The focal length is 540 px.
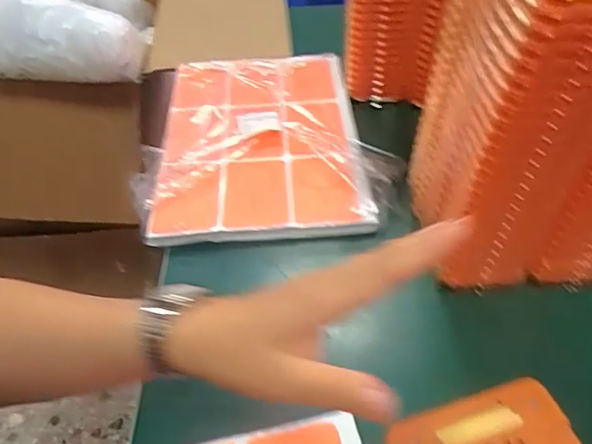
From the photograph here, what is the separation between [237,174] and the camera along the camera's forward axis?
0.608m

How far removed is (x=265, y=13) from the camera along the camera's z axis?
3.415 ft

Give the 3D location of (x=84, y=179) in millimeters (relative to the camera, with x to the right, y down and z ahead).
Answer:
(-317, -64, 809)

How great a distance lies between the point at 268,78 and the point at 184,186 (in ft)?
0.789

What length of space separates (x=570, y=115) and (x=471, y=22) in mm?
109

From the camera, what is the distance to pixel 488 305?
23.54 inches

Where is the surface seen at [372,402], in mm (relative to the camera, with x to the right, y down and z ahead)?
(35, 83, 249)

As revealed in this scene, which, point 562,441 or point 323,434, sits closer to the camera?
point 562,441

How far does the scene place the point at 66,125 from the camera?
2.540ft

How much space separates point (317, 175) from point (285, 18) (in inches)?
21.35

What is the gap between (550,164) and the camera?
380 millimetres

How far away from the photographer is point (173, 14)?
3.781 feet

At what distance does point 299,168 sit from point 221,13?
1.985 ft

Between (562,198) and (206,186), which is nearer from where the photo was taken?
(562,198)

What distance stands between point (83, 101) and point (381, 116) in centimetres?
41.5

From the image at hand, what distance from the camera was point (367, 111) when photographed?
28.58 inches

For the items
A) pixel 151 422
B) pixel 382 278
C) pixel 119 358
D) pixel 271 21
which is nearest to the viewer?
pixel 382 278

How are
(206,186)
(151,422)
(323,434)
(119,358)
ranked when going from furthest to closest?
(206,186), (151,422), (323,434), (119,358)

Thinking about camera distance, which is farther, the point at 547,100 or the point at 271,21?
the point at 271,21

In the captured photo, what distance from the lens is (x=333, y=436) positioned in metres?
0.396

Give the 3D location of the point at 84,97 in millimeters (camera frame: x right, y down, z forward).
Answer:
(-297, -175, 757)

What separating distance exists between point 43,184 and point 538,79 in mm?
722

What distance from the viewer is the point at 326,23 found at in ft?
3.248
